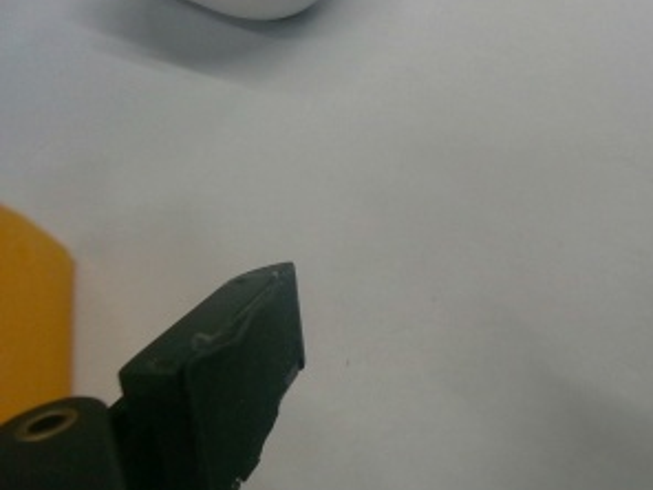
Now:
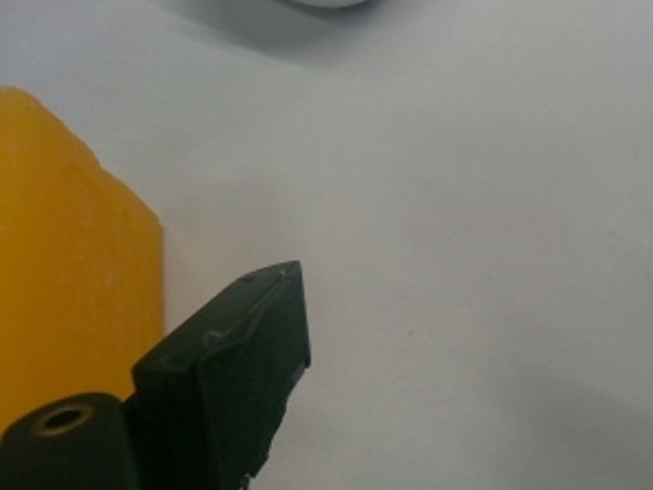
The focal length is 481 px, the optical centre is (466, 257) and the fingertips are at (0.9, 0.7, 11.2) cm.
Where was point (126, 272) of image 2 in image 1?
[22, 308]
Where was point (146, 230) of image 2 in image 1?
[51, 264]
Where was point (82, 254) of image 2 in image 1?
out of view
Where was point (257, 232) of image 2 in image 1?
[183, 259]
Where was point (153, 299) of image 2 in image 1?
[60, 334]
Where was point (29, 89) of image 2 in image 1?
out of view
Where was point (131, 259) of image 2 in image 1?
[29, 293]
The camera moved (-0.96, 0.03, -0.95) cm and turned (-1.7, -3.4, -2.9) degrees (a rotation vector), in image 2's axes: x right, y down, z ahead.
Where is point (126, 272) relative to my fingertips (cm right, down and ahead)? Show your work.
In image 1: (22, 308)
Lens distortion: small
Without the rotation = (22, 308) rotated by (1.7, 3.4, 2.9) degrees = (71, 271)
Disparity in x = 71 − 126 = -55 px
Pixels from centre = 71 − 466 = -395 px
Depth = (focal length × move right − pixels from centre × move ahead) ÷ disparity = (481 × (-0.96) − (-395) × (-0.95)) ÷ (-55) = (-461.76 − 375.25) ÷ (-55) = -837.01 ÷ (-55) = 15.2 cm
Right of the camera ≈ -10.9 cm
Down from the camera ≈ 0.5 cm
From the fingertips = (right, down, depth) − fingertips = (-10.9, 0.5, 15.2) − (0.9, 0.7, 11.2) = (-11.8, -0.2, 4.0) cm
Is that point where the fingertips would close? no
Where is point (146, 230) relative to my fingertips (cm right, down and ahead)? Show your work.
In image 1: (51, 264)
Lens distortion: small
Without the rotation = (51, 264) rotated by (1.7, 3.4, 2.9) degrees = (99, 230)
Disparity in x = 99 − 146 = -47 px
Pixels from centre = 99 − 466 = -367 px
Depth = (focal length × move right − pixels from centre × move ahead) ÷ disparity = (481 × (-0.96) − (-367) × (-0.95)) ÷ (-47) = (-461.76 − 348.65) ÷ (-47) = -810.41 ÷ (-47) = 17.2 cm
Right of the camera = (x − centre x) × depth ÷ focal length = (146 − 466) × 17.2 ÷ 481 = -11.4 cm
Down from the camera = (y − centre y) × depth ÷ focal length = (230 − 257) × 17.2 ÷ 481 = -1.0 cm
From the fingertips = (right, down, depth) − fingertips = (-11.4, -1.0, 17.2) − (0.9, 0.7, 11.2) = (-12.3, -1.7, 6.0) cm
Is that point where the fingertips would close? no
